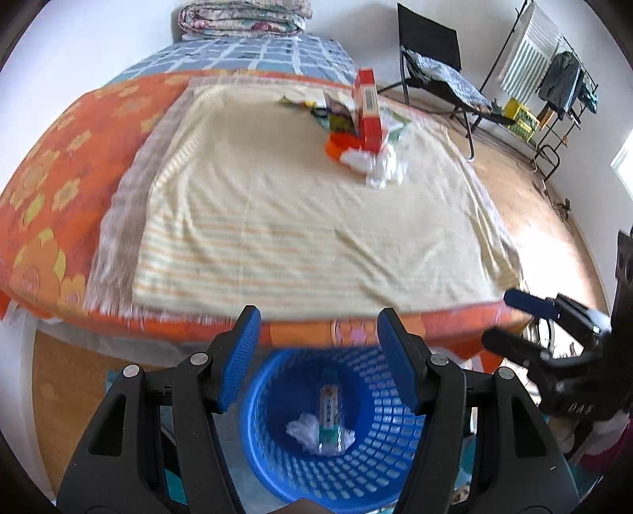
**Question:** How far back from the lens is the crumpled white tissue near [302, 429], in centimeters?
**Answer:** ~33.6 centimeters

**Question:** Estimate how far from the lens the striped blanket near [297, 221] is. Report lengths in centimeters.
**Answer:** ~25.4 centimeters

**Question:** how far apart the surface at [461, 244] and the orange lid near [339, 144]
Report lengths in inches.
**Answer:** ~8.8 inches

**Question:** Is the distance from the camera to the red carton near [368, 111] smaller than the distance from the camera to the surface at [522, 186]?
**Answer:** Yes

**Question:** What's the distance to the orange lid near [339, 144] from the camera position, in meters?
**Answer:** ~0.310 meters

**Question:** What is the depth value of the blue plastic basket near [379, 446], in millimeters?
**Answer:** ~288 millimeters

